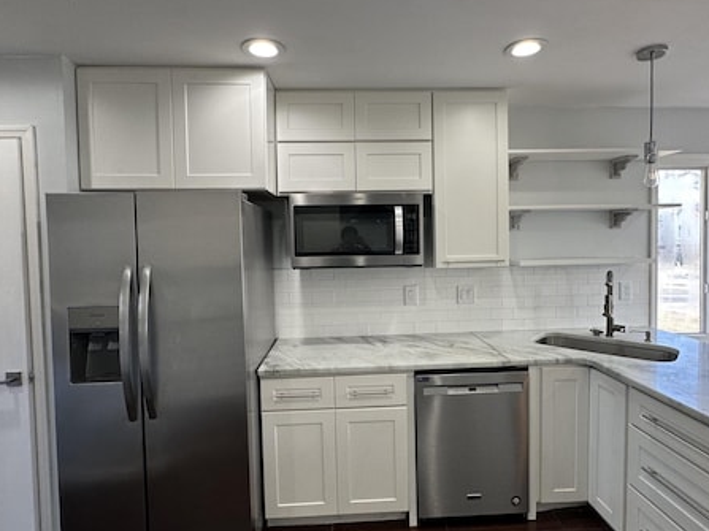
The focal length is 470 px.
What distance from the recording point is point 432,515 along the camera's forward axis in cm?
244

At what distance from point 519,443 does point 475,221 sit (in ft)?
4.05

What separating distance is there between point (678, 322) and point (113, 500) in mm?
3589

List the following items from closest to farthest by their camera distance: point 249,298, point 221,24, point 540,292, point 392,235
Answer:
point 221,24
point 249,298
point 392,235
point 540,292

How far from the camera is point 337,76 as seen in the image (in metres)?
2.46

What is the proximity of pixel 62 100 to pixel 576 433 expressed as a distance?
3018 millimetres

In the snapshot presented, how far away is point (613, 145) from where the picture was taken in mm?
3055

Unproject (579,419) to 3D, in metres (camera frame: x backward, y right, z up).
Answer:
(-2.43, 1.18, -0.81)

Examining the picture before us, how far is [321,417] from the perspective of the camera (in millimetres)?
2397

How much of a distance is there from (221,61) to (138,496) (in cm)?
205

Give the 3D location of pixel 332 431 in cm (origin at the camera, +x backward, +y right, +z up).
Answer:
(-240, -11, -85)

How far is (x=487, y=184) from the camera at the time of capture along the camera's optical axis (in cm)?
272

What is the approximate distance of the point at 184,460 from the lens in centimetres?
215

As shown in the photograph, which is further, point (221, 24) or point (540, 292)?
point (540, 292)

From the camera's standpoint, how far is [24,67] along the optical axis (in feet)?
7.20

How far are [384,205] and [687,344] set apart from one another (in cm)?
189

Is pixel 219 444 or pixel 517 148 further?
pixel 517 148

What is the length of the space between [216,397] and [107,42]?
162cm

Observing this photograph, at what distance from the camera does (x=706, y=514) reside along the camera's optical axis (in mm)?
1595

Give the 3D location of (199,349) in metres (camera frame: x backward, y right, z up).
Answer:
(-2.12, -0.69, -0.37)

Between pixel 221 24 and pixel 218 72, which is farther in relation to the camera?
pixel 218 72

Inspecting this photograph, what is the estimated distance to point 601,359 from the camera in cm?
236

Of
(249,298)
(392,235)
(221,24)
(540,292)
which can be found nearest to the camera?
(221,24)
